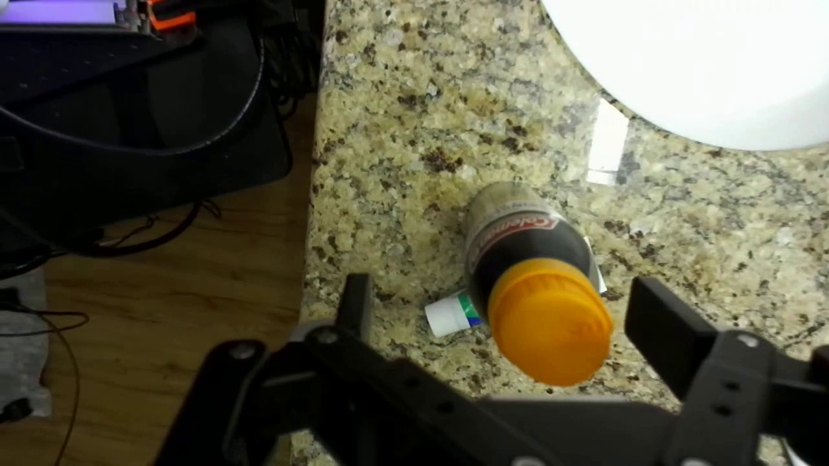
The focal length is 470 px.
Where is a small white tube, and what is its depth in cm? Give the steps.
Pixel: (451, 314)
Edge pixels: (444, 298), (459, 331)
Size in pixels = √((459 - 444)² + (331 - 298)²) = 36 px
True size ≈ 2.4 cm
Distance from the camera = focal length × true size / size in pixels = 470 × 2.4 / 36 = 31.3 cm
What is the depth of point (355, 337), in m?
0.120
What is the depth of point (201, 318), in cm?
128.4
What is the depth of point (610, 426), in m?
0.089
